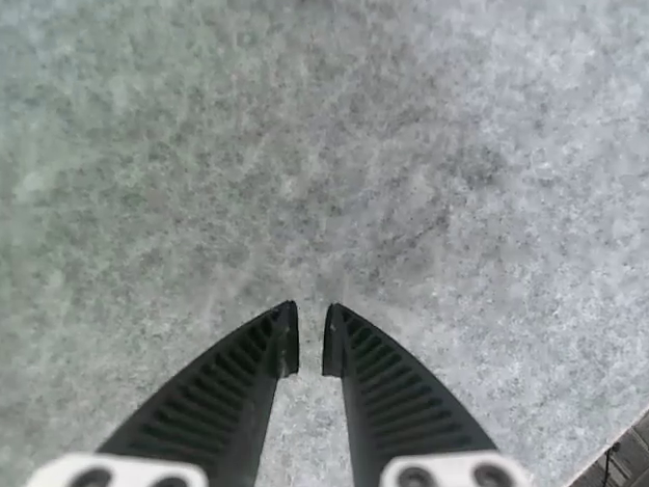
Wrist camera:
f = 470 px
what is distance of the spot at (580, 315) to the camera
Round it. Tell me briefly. 6 inches, roughly.
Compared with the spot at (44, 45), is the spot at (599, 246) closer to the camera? no
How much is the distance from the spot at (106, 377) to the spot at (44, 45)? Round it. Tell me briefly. About 3 inches apart.
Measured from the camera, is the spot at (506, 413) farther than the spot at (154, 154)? yes
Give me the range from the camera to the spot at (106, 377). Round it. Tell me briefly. 5 inches or so.
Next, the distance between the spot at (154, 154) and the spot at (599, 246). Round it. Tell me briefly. Around 5 inches, point to point.
